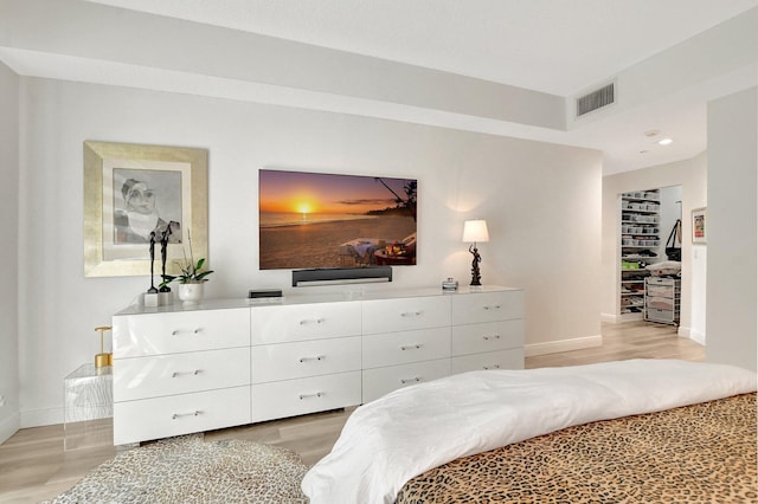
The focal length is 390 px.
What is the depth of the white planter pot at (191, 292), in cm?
268.2
